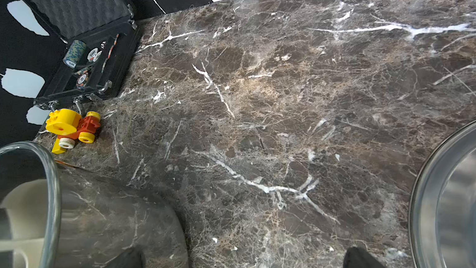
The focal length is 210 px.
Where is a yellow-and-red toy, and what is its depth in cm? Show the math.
Location: (66, 123)
Opposite edges: (53, 133), (99, 121)
Apparent size = sqrt((99 - 53)^2 + (133 - 121)^2) = 48 px
Real size: about 9.5 cm
Depth = focal length * real size / apparent size = 210 * 9.5 / 48 = 41.6 cm
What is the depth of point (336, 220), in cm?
22.7
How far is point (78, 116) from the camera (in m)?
0.43
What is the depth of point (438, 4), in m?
0.28
